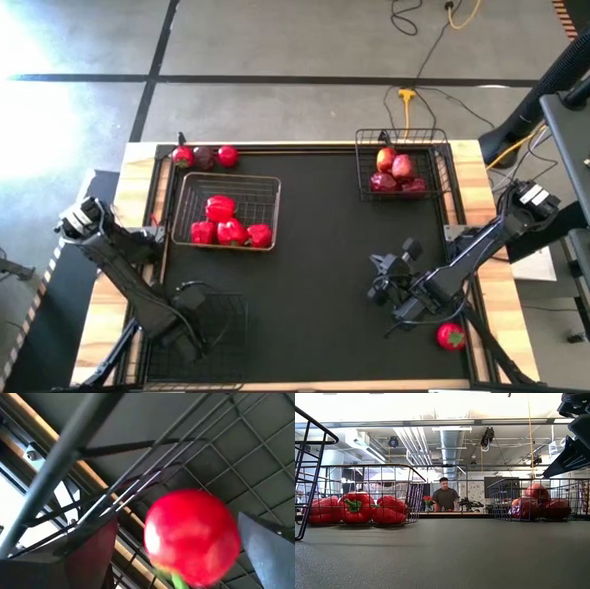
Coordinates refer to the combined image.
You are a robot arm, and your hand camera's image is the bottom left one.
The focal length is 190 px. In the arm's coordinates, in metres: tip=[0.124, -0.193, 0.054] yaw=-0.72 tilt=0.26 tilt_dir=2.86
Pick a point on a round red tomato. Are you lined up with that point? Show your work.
Round red tomato: at (192, 536)
Spot straight below the gripper: (184, 496)
Offset right in the picture ≈ 0.008 m
Offset up in the picture ≈ -0.018 m
Picture right, in the arm's axes = (cos(yaw), sin(yaw)) = (cos(-0.72), sin(-0.72)) = (0.752, -0.659)
Picture up, in the arm's axes = (-sin(yaw), cos(yaw)) = (0.659, 0.752)
Move = offset right * picture right + offset up * picture up = 0.008 * (0.752, -0.659) + (-0.018) * (0.659, 0.752) = (-0.006, -0.019) m
Goal = tip + move = (0.124, -0.193) + (-0.006, -0.019) = (0.118, -0.212) m
Distance to move = sqrt((-0.006)^2 + (-0.019)^2) = 0.01992 m
Lined up (within 0.02 m)? 0.01992 < 0.02, so yes
